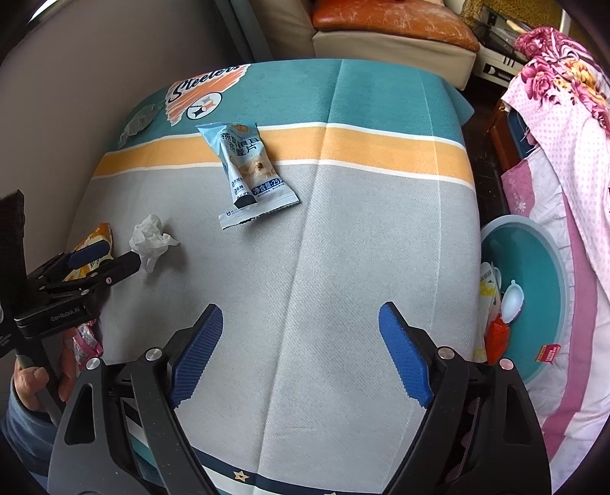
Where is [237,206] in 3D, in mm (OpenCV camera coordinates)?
(-54, -33, 192)

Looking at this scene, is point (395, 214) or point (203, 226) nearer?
point (395, 214)

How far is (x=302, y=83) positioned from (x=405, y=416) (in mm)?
378

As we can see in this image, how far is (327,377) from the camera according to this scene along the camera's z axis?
6.26 inches

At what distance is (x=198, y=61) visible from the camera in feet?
1.903

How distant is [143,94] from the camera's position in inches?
16.64

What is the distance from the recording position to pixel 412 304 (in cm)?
16.4

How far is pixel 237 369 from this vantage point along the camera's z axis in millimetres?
173

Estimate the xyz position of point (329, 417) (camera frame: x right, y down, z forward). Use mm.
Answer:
(23, 137, 148)

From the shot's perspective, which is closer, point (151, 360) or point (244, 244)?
point (151, 360)

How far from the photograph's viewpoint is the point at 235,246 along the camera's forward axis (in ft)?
0.674

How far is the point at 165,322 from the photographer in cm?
19.7

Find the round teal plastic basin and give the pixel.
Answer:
[549, 266]

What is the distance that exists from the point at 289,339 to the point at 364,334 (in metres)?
0.058

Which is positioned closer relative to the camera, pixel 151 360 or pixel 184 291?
pixel 151 360

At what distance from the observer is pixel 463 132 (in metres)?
0.735

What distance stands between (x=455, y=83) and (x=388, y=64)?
755mm

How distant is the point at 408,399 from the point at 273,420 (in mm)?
112
